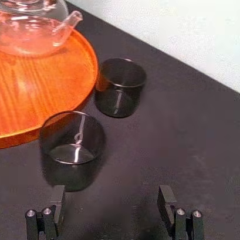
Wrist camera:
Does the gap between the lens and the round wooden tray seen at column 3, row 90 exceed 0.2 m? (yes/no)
yes
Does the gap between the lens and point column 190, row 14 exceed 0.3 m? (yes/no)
yes
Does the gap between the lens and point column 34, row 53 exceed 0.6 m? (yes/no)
no
